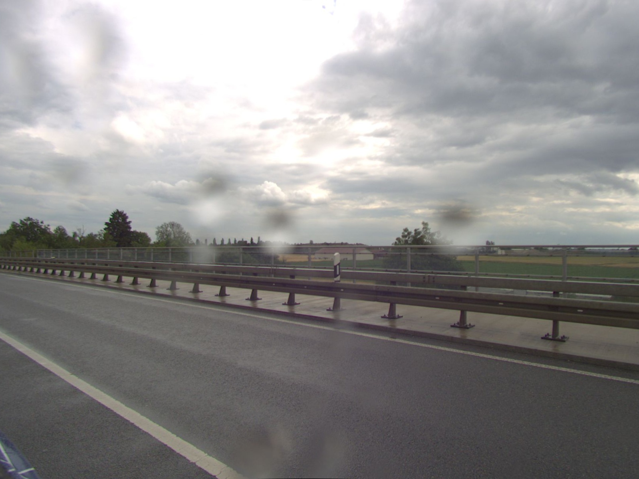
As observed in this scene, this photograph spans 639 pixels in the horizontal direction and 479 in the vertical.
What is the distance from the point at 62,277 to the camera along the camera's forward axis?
18992 millimetres

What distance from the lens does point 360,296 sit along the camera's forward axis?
7538 millimetres

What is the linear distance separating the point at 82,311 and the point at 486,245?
9.42 m

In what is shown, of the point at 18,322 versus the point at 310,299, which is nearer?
the point at 18,322

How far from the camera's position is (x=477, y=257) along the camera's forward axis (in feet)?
31.6

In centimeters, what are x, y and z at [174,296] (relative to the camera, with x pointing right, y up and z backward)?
(-404, -156, -1103)

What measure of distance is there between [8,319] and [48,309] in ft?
3.93

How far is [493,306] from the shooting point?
6054 mm

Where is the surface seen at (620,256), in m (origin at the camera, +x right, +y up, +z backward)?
(5.83, -0.33, -7.87)

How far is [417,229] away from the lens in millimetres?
41822

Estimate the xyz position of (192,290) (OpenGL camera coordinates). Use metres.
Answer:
(-4.01, -1.56, -12.48)

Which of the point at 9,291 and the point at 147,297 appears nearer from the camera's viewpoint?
the point at 147,297

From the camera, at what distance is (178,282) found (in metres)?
11.7

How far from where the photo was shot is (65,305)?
10.0 metres

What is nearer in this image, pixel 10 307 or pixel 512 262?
pixel 512 262

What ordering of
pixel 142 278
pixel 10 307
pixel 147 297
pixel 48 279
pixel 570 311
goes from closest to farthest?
pixel 570 311 → pixel 10 307 → pixel 147 297 → pixel 142 278 → pixel 48 279

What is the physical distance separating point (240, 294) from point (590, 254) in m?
8.33

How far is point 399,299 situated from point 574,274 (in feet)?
13.3

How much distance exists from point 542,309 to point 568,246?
3.53 meters

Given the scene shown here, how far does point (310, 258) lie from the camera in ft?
42.8

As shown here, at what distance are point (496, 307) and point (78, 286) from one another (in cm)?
1444

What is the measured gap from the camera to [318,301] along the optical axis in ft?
30.7

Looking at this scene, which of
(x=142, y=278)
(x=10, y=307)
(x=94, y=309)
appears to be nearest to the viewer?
(x=94, y=309)
